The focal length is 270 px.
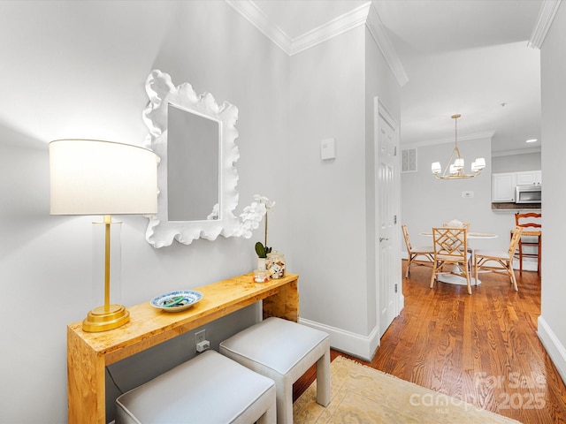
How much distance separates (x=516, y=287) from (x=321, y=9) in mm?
4268

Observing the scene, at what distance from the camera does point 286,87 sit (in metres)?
2.43

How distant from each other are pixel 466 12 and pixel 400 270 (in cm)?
247

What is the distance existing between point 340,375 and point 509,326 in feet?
6.53

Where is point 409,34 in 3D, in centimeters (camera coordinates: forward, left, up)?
(236, -113, 157)

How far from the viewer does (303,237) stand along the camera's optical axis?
2.38 meters

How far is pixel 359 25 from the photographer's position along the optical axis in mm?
2078

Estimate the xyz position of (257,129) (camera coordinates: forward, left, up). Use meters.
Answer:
(2.12, 0.20, 0.66)

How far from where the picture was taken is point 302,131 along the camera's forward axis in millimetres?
2387

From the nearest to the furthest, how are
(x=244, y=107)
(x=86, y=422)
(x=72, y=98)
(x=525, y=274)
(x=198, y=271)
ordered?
1. (x=86, y=422)
2. (x=72, y=98)
3. (x=198, y=271)
4. (x=244, y=107)
5. (x=525, y=274)

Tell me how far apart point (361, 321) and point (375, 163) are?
4.21 ft

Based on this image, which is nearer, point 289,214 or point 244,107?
point 244,107

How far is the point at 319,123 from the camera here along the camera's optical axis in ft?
7.52

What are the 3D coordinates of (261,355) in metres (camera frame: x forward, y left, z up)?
(1.34, 0.11, -0.72)

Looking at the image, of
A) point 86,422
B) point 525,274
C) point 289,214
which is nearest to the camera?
point 86,422

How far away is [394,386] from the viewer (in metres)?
1.73

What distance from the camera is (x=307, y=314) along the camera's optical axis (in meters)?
2.39

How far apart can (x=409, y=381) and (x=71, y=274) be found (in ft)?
6.81

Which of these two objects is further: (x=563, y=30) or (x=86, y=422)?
(x=563, y=30)

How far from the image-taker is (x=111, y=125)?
4.17ft

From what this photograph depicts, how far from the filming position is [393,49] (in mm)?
2568

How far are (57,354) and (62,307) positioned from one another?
0.19 meters
